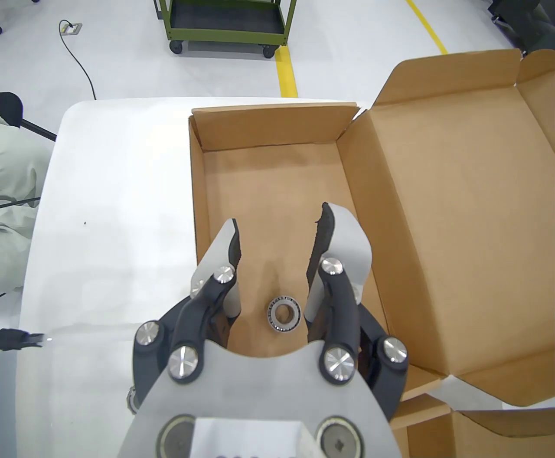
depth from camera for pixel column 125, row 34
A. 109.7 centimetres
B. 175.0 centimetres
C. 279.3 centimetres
A
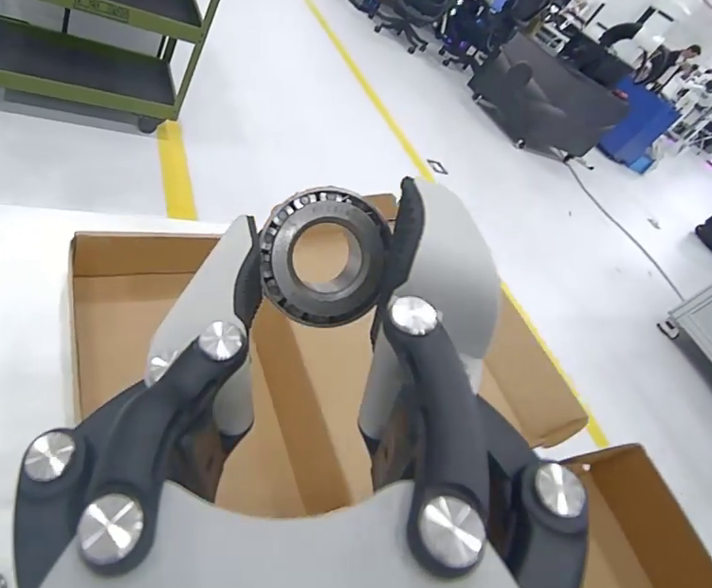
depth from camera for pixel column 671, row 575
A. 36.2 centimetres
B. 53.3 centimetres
A
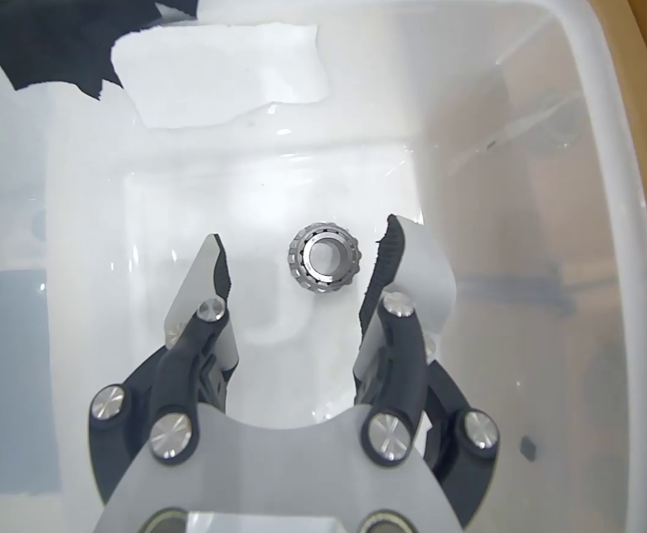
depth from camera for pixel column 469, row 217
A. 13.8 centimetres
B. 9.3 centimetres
A
